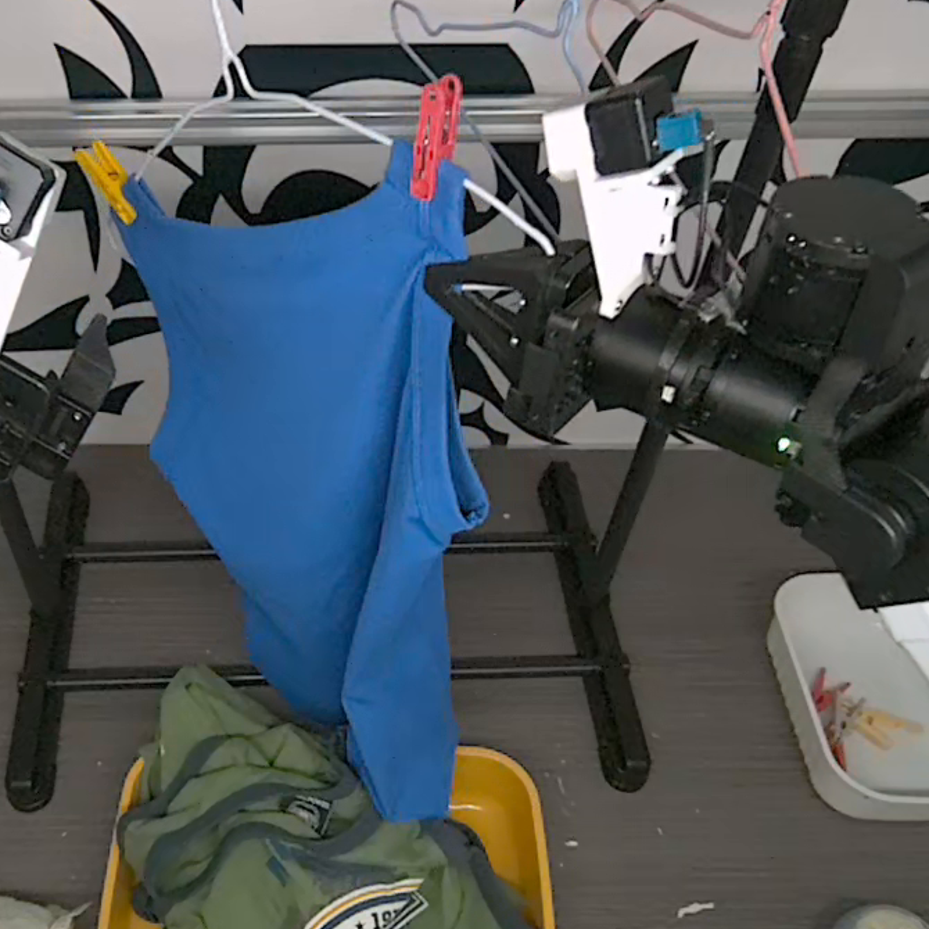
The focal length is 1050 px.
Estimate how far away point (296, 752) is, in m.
0.864
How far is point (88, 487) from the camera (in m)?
1.179
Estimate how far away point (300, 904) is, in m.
0.796
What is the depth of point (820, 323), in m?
0.407
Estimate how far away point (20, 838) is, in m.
0.936
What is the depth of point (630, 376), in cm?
47.3
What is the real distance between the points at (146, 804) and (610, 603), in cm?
50.1
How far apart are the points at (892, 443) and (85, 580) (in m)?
0.844
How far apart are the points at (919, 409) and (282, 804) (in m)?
0.537
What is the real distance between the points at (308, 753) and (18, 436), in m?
0.470
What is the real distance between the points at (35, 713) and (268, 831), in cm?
28.2
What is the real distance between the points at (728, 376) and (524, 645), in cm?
64.3
